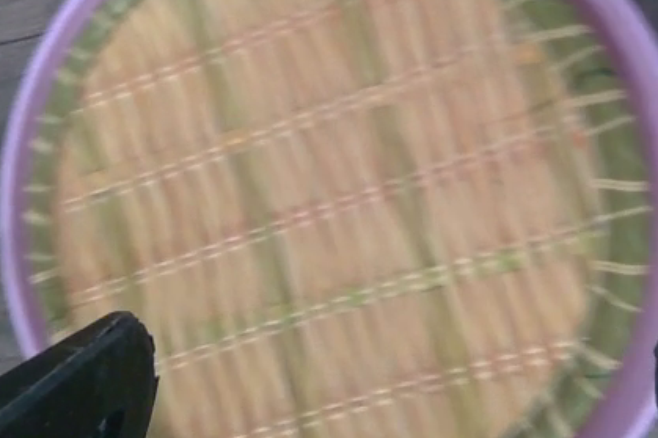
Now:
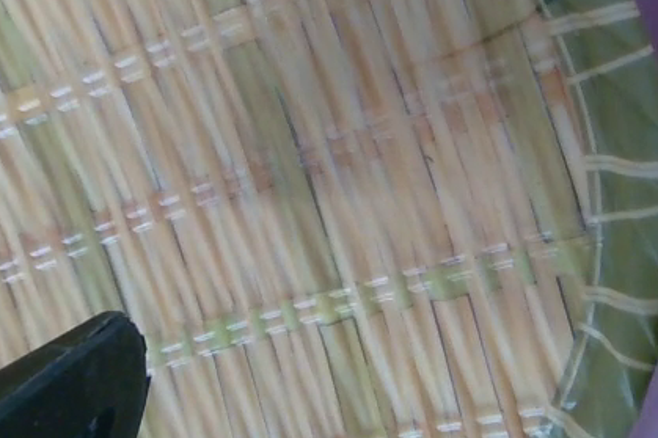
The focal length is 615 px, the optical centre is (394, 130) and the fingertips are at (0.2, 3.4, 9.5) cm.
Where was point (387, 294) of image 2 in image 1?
[467, 269]
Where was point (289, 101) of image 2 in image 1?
[408, 144]
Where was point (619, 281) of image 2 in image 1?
[617, 256]
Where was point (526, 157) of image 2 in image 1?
[559, 181]
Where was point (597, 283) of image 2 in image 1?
[603, 258]
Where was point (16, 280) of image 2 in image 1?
[214, 257]
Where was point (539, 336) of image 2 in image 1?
[566, 295]
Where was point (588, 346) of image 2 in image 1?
[597, 300]
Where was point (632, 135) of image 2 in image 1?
[624, 167]
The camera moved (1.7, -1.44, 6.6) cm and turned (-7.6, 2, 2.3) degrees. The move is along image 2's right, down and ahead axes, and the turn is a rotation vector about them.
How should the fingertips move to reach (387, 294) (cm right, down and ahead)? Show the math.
Same point in image 1: (467, 269)
Lens distortion: small
Corrected for the turn = (467, 269) rotated by (7.6, -2, -2.3) degrees = (448, 182)
Parallax in y = 182 - 294 = -112 px
Pixels from centre = 182 - 130 = 52 px
Depth = (focal length * move down - pixels from centre * move ahead) / parallax = (615 * (-1.44) - 52 * 6.6) / (-112) = (-885.6 - 343.2) / (-112) = -1228.8 / (-112) = 11.0 cm
Right of the camera = (x - centre x) * depth / focal length = (387 - 394) * 11.0 / 615 = -0.1 cm
Down from the camera = (y - centre y) * depth / focal length = (294 - 130) * 11.0 / 615 = 2.9 cm
From the fingertips = (right, down, depth) - fingertips = (-0.1, 2.9, 11.0) - (0.2, 3.4, 9.5) = (-0.3, -0.5, 1.5) cm
Would the fingertips close on that exact spot? no
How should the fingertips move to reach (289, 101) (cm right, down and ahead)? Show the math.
Same point in image 1: (408, 144)
Lens distortion: small
Corrected for the turn = (408, 144) rotated by (7.6, -2, -2.3) degrees = (385, 62)
Parallax in x = 385 - 289 = 96 px
Pixels from centre = 385 - 394 = -9 px
Depth = (focal length * move right - pixels from centre * move ahead) / parallax = (615 * 1.7 - (-9) * 6.6) / 96 = (1045.5 - (-59.4)) / 96 = 1104.9 / 96 = 11.5 cm
Right of the camera = (x - centre x) * depth / focal length = (289 - 394) * 11.5 / 615 = -2.0 cm
Down from the camera = (y - centre y) * depth / focal length = (101 - 130) * 11.5 / 615 = -0.5 cm
From the fingertips = (right, down, depth) - fingertips = (-2.0, -0.5, 11.5) - (0.2, 3.4, 9.5) = (-2.2, -3.9, 2.0) cm
Would the fingertips close on that exact spot? no
